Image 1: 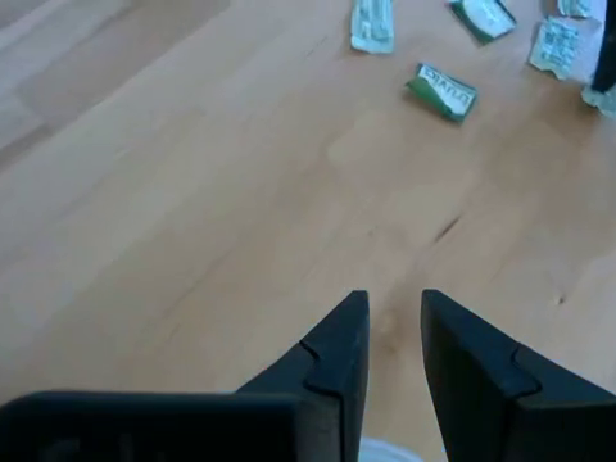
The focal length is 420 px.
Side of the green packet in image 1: right.
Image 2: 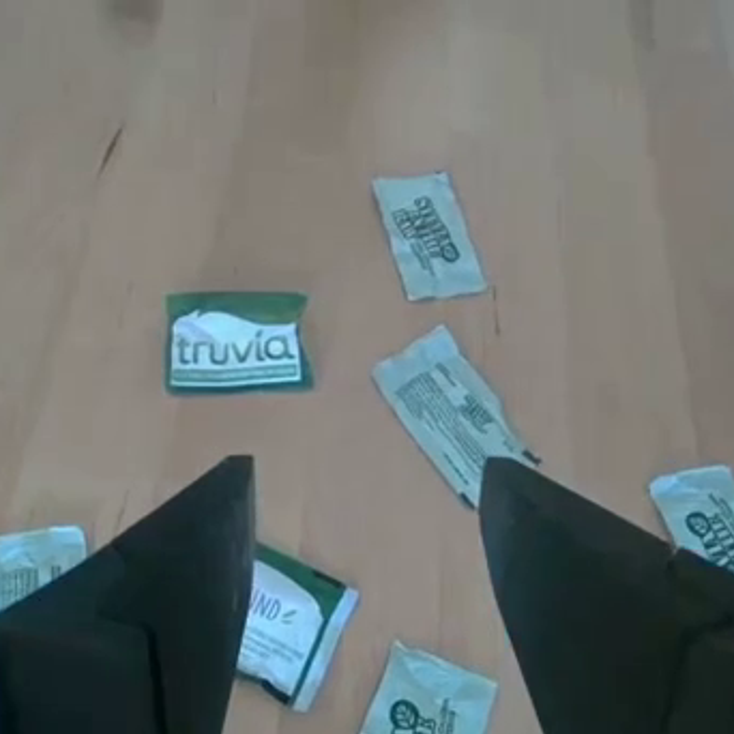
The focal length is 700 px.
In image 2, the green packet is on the left.
